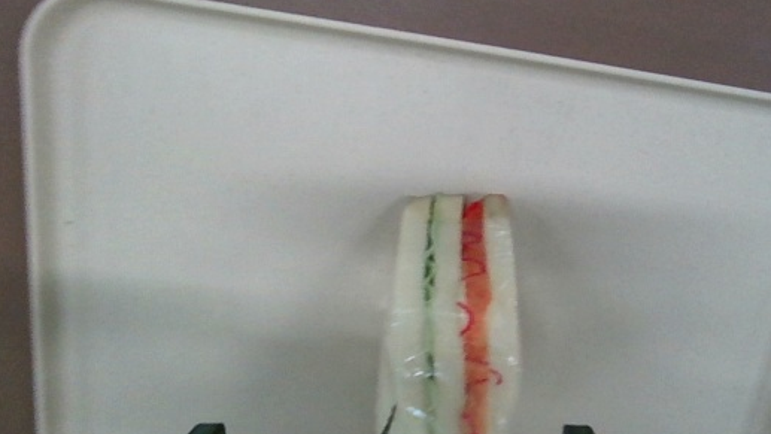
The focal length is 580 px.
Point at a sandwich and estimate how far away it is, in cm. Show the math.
Pixel: (451, 391)
Endpoints: (377, 392), (517, 400)
Size in the image = √((517 - 377)² + (400 - 392)²) = 140 px
Real size ≈ 5.3 cm
Depth = focal length × real size / size in the image = 580 × 5.3 / 140 = 22.0 cm
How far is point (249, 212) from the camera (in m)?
0.268
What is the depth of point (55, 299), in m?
0.272
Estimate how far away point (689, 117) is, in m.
0.267
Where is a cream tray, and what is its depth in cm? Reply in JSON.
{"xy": [184, 182], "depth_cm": 26.2}
